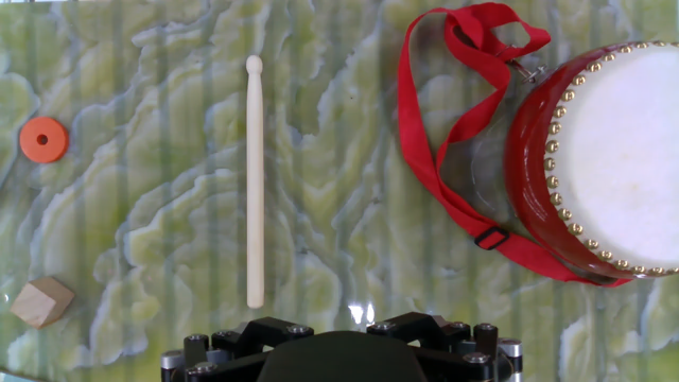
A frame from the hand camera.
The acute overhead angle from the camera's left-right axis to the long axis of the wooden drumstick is 90°.
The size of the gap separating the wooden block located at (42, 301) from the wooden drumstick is 15.5 cm.
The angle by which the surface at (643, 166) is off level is 1°.
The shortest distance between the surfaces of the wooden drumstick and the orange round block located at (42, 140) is 16.2 cm.
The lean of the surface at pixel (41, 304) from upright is 86°.
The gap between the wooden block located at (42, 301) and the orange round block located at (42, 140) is 10.3 cm.
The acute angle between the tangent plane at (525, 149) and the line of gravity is 7°.
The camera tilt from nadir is 1°.
